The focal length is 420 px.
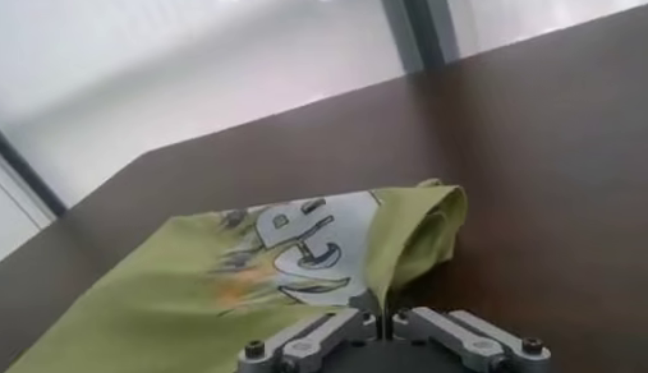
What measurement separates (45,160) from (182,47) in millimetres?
604

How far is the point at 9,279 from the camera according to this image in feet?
1.863

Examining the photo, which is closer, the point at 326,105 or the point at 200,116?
the point at 326,105

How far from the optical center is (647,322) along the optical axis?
0.542 ft

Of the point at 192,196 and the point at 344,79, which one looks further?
the point at 344,79

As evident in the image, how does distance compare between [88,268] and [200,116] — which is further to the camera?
[200,116]

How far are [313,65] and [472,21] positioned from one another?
29.6cm

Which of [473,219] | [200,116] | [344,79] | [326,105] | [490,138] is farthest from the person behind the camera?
[200,116]

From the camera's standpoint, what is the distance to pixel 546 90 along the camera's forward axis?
1.237 ft

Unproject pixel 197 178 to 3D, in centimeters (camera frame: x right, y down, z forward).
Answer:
(-17.1, -1.1, 59.2)

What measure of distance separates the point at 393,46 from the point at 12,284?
661 millimetres

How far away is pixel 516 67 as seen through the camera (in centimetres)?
44.8

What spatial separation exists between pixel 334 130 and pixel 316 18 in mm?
339

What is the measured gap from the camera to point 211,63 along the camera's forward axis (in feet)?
2.879

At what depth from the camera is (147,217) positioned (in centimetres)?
54.0

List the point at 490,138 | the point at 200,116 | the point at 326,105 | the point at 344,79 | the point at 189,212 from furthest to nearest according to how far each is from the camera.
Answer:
the point at 200,116 > the point at 344,79 > the point at 326,105 > the point at 189,212 > the point at 490,138

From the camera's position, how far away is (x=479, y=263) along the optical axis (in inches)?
9.29

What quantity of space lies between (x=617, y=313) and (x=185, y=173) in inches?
22.70

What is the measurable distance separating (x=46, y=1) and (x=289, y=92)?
1.761 feet

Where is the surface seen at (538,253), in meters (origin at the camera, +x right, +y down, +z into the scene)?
(0.119, 0.037, 0.222)

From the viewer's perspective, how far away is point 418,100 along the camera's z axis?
1.613ft

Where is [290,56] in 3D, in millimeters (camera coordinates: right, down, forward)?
(-61, -246, 819)

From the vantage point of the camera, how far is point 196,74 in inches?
35.54
